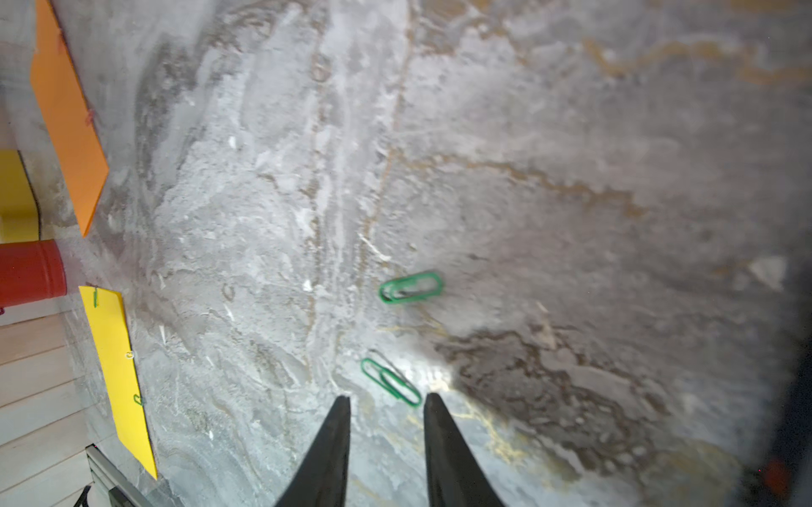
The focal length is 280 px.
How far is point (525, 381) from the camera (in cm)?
9.1
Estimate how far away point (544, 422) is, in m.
0.09
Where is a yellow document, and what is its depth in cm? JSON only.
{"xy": [102, 301], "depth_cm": 34.7}
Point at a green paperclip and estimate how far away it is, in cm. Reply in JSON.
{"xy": [399, 286], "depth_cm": 11.1}
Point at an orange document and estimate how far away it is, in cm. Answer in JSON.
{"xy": [55, 81], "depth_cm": 32.3}
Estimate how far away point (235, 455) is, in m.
0.21
